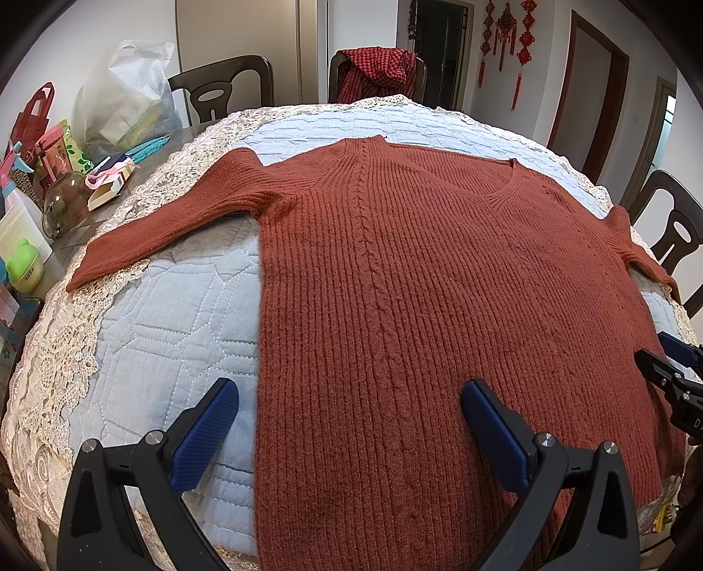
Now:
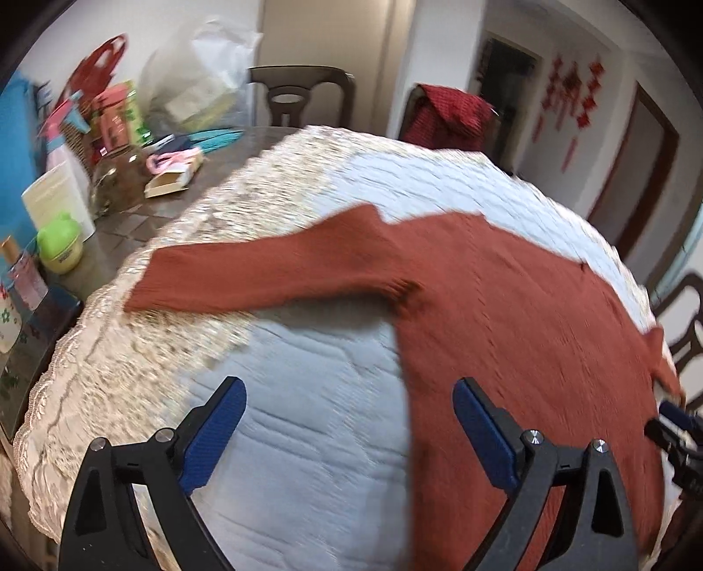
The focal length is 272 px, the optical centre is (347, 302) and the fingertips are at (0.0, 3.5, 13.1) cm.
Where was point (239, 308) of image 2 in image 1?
[140, 257]
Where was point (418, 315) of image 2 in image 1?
[278, 219]
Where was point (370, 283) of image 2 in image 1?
[228, 202]
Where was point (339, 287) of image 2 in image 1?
[206, 214]
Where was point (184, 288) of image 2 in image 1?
[104, 258]
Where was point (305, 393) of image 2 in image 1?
[176, 303]
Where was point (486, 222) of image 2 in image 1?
[385, 141]
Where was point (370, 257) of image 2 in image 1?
[238, 186]
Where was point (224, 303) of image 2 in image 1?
[127, 257]
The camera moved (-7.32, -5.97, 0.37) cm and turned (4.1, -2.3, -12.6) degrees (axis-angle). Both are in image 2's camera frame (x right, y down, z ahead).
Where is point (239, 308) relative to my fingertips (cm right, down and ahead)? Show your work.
Match in image 1: (140, 257)
Lens distortion: too large to triangulate
Estimated depth ≈ 16.6 cm
Right of the camera ≈ -7.0 cm
Down from the camera ≈ 0.4 cm
From the fingertips = (right, down, depth) − fingertips = (-7.0, 0.4, 16.6) − (0.0, 3.5, 13.1) = (-7.0, -3.1, 3.5) cm
Between the fingers? no
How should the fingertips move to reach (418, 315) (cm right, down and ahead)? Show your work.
Match in image 1: (278, 219)
Lens distortion: small
With the camera's turn undone = (278, 219) rotated by (-4.1, 2.3, 12.6) degrees = (308, 229)
Parallax in x = 308 − 418 = -110 px
Pixels from centre = 308 − 347 = -39 px
Depth = (focal length × move right − pixels from centre × move ahead) ÷ parallax = (272 × (-7.32) − (-39) × 0.37) ÷ (-110) = (-1991.04 − (-14.43)) ÷ (-110) = -1976.61 ÷ (-110) = 18.0 cm
Right of the camera = (x − centre x) × depth ÷ focal length = (418 − 347) × 18.0 ÷ 272 = 4.7 cm
Down from the camera = (y − centre y) × depth ÷ focal length = (315 − 302) × 18.0 ÷ 272 = 0.9 cm
From the fingertips = (right, down, depth) − fingertips = (4.7, 0.9, 18.0) − (0.0, 3.5, 13.1) = (4.7, -2.6, 4.9) cm
Between the fingers? no
